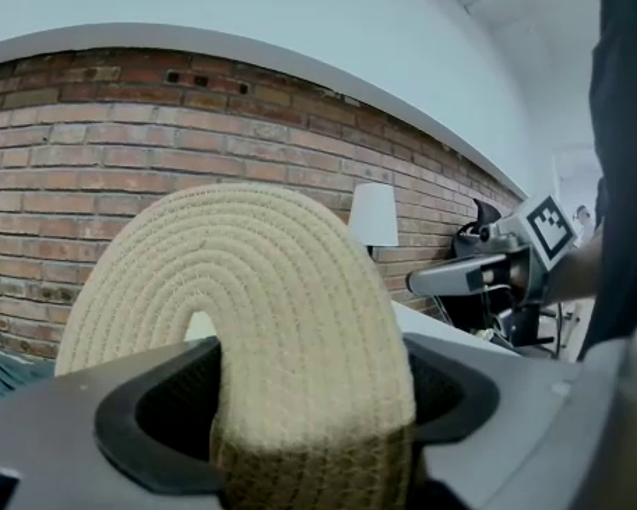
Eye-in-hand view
Q: How far apart are the spot at pixel (461, 362) and the spot at pixel (296, 369) in real space, point to point?
A: 7.3cm
Q: quick check: the spot at pixel (179, 263) or the spot at pixel (461, 362) closer to cam?
A: The spot at pixel (461, 362)
Q: What is the depth value of the spot at pixel (229, 329)?
A: 10.5cm
Q: Let me check the distance from the spot at pixel (312, 42) to the spot at pixel (229, 329).
A: 65.5cm
Q: Guess how far the spot at pixel (416, 284) is from the lens.
A: 21.8cm
Q: ok so the spot at pixel (208, 91) and the spot at pixel (296, 369), which one is further away from the camera in this shot
A: The spot at pixel (208, 91)
Q: Does the spot at pixel (312, 42) fall at a range of less than 94cm from the camera?
A: Yes
